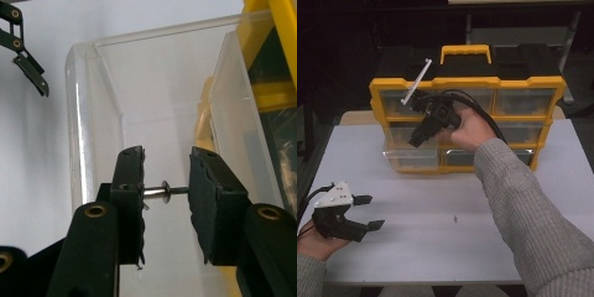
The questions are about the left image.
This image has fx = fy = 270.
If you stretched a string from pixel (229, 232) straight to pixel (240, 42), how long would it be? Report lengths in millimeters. About 101 mm.
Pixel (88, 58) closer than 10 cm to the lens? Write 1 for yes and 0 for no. 0
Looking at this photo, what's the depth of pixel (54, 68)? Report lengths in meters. Maybe 0.355 m.
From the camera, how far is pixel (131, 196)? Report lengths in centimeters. Somewhere near 7.5 cm.
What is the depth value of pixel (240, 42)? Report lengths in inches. 5.4 in or so.
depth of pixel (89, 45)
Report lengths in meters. 0.121 m.
